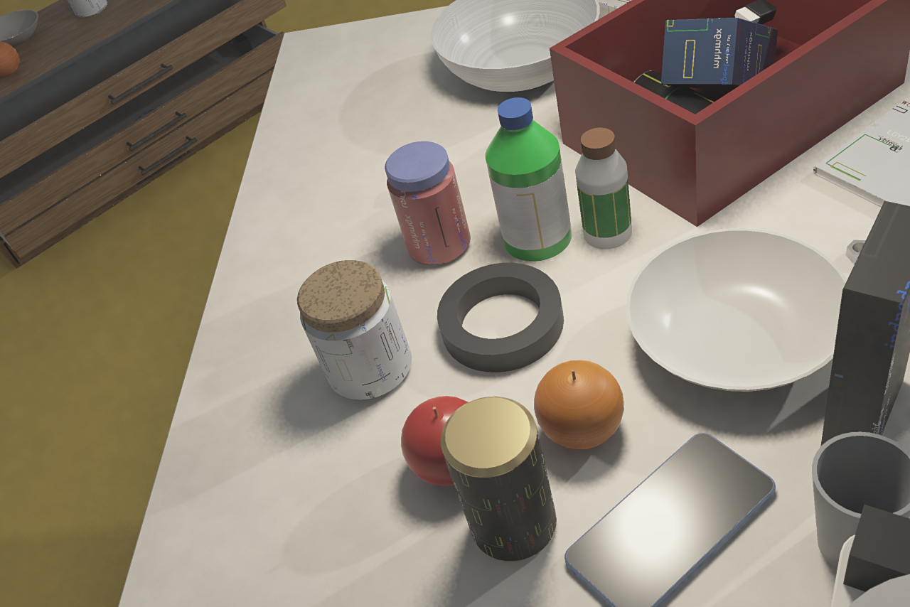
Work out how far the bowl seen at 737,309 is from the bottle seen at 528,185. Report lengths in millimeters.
213 millimeters
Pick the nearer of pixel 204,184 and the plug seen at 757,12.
The plug seen at 757,12
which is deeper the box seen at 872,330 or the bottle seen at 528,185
The bottle
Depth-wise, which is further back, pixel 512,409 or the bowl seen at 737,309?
The bowl seen at 737,309
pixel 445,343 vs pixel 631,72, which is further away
Pixel 631,72
